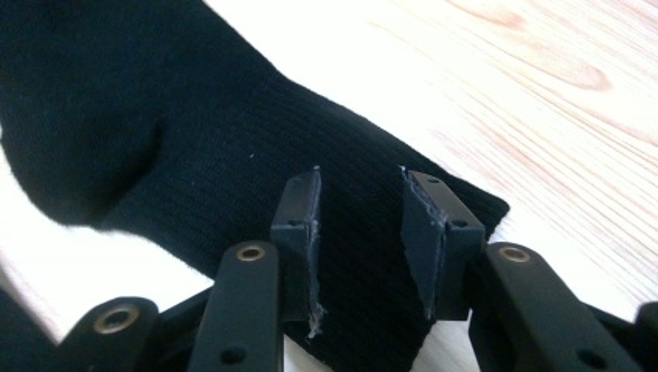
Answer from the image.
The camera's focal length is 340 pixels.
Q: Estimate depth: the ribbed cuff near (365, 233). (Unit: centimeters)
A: around 9.1 cm
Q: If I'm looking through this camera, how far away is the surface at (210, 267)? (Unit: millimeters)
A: around 89 mm
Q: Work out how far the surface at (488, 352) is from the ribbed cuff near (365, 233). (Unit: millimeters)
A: around 39 mm
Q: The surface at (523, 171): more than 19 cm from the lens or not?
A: no
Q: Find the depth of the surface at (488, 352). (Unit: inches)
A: around 2.5 in
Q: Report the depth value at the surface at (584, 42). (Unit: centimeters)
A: around 13.9 cm
